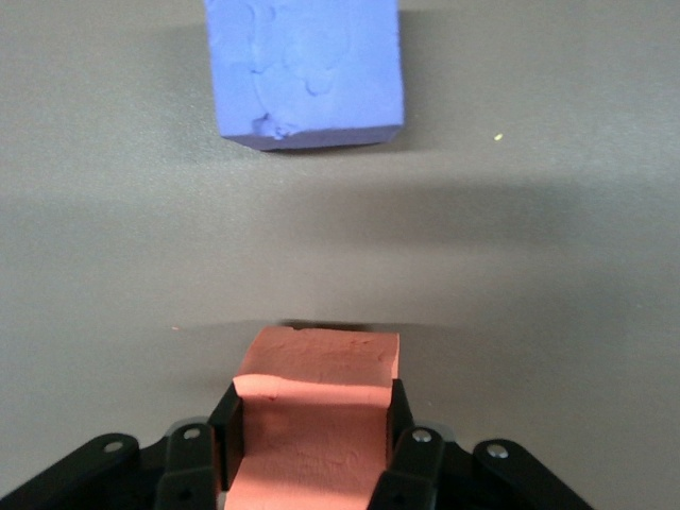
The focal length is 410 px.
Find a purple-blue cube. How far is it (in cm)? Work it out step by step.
Position in the image: (308, 69)
Opposite edges: (212, 76), (399, 68)
Size in the image = sqrt((399 - 212)**2 + (76 - 68)**2) = 187 px
Actual size ~ 6.1 cm
Distance from the camera = focal length * actual size / size in the image = 410 * 6.1 / 187 = 13.4 cm
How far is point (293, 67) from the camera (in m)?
0.13
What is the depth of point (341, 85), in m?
0.13
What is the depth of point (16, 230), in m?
0.20
